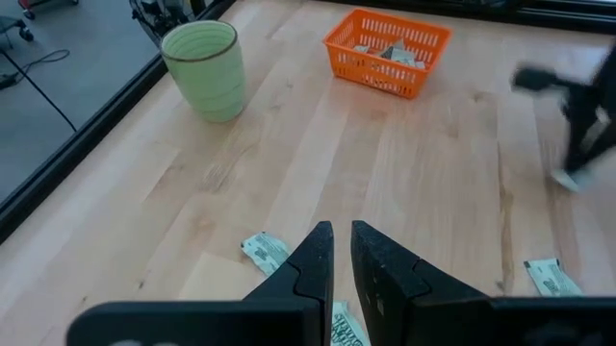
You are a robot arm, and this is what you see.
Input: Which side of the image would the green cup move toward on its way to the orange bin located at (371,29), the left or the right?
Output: right
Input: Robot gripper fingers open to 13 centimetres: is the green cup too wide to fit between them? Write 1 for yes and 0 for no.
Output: 0
